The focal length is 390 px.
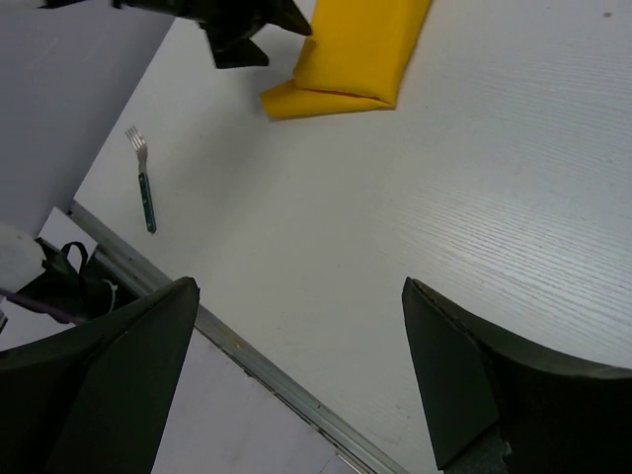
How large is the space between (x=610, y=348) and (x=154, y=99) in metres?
0.753

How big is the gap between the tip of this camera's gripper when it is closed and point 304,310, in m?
0.300

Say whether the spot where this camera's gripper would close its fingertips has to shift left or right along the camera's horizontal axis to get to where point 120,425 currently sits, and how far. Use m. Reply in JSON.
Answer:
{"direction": "left", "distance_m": 0.040}

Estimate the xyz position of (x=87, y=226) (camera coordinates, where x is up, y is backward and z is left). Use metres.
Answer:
(0.030, -0.697, 0.416)

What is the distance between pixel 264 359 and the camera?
449 millimetres

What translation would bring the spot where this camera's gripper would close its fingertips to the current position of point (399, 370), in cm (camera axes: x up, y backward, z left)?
(-10.8, -22.6, -8.7)

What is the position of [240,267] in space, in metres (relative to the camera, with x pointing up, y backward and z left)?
(-0.032, -0.504, 0.099)

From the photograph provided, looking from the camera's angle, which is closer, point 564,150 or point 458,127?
point 564,150

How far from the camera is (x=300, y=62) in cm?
51.7

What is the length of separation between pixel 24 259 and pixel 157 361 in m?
0.446

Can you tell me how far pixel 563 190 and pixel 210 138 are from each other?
478mm

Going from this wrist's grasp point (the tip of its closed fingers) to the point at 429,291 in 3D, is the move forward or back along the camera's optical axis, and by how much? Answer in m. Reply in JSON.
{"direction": "back", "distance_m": 0.024}

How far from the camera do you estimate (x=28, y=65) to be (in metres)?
0.654

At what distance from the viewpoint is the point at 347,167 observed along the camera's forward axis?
469 mm

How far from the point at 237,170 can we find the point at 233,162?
1.7 cm

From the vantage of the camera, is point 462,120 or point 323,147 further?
point 323,147

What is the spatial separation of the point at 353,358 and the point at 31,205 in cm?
70.2

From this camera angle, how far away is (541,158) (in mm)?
367

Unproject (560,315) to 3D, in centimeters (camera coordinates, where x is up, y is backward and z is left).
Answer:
(-6.2, -32.6, -20.8)

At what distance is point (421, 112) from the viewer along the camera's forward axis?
44.1 cm

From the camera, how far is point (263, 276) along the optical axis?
1.584ft

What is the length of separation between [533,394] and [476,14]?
0.502 metres

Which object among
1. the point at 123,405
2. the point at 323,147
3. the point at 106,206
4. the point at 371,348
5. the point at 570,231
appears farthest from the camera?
the point at 106,206

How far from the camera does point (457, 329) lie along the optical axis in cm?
9.4

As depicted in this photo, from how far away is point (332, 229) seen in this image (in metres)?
0.455

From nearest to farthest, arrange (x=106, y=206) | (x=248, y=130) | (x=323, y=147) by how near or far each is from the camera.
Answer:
(x=323, y=147), (x=248, y=130), (x=106, y=206)

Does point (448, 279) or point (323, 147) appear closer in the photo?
point (448, 279)
